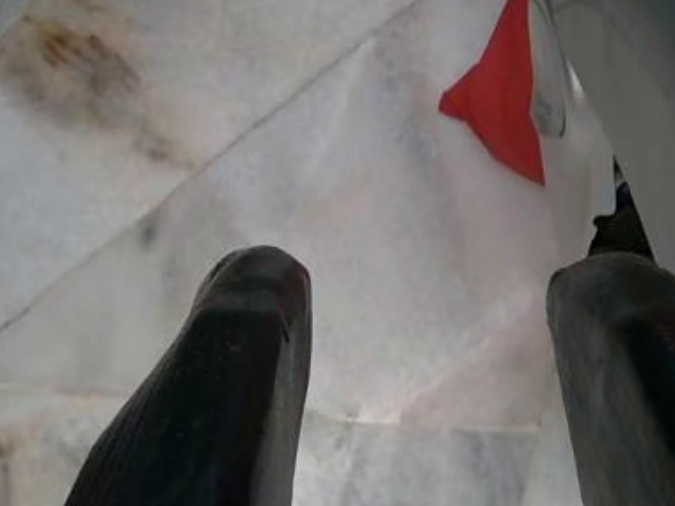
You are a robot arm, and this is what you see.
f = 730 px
Comparing how far the spot at pixel [189, 93] and the spot at pixel [452, 460] are from the camera, the nearer is the spot at pixel [452, 460].
The estimated depth of the spot at pixel [336, 183] from the camera is 60.4 centimetres.
In this image, the depth of the spot at pixel [54, 15] is roughly 70.6 centimetres.
